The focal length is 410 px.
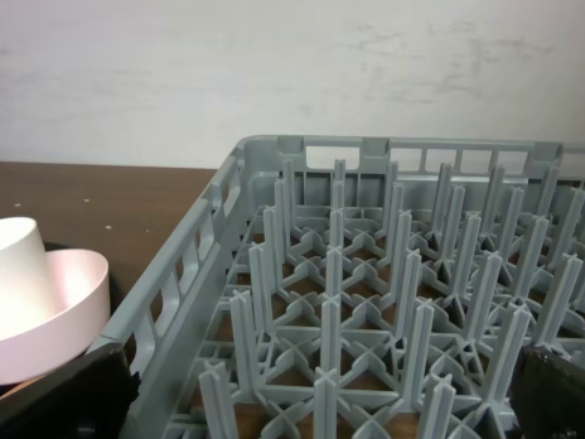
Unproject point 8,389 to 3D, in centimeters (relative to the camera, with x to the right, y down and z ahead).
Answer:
(-19.3, 11.6, 29.3)

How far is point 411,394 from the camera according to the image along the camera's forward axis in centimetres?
25.8

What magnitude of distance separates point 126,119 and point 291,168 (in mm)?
320

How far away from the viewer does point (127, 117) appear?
25.05 inches

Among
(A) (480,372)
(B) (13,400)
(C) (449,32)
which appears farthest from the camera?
(C) (449,32)

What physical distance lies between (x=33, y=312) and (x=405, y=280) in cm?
27.5

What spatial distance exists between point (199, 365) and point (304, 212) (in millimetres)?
222

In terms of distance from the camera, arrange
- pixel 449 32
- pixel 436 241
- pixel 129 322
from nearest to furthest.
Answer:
pixel 129 322 → pixel 436 241 → pixel 449 32

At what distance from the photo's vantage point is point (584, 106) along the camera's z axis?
1.758 ft

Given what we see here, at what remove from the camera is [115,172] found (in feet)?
2.207

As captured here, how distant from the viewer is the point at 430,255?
405 mm

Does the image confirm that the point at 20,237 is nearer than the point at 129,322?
No

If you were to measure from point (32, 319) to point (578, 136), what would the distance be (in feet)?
2.225

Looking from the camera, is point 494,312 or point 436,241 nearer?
point 494,312

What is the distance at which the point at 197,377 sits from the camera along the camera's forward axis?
29.1 cm

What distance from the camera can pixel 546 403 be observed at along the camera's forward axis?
7.9cm

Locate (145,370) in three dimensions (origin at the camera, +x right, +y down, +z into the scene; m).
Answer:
(-0.081, 0.084, 0.234)

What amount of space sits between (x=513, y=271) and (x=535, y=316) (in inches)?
2.05

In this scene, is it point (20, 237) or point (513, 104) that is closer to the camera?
point (20, 237)

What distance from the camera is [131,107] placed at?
0.628 metres

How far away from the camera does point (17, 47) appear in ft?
2.004

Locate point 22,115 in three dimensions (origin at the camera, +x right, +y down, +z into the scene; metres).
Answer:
(-0.417, -0.161, 0.659)

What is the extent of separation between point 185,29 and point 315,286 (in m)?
0.410
